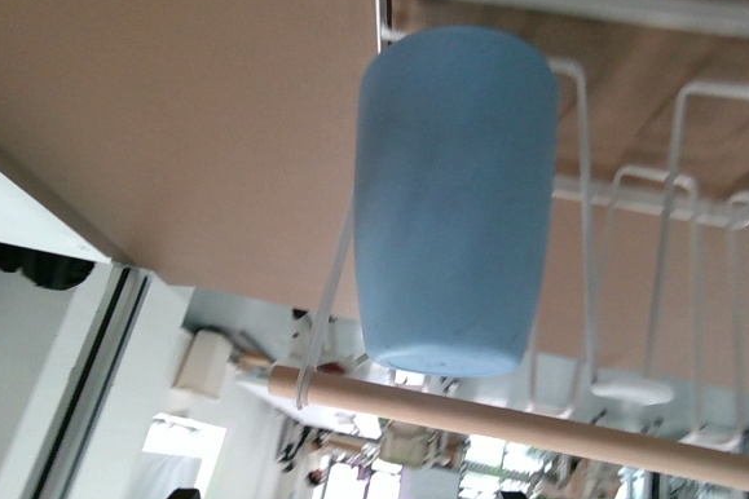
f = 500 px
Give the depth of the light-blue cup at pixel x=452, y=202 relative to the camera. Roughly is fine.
17 centimetres
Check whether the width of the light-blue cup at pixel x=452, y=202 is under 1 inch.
no
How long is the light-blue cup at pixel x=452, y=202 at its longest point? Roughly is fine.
12 centimetres
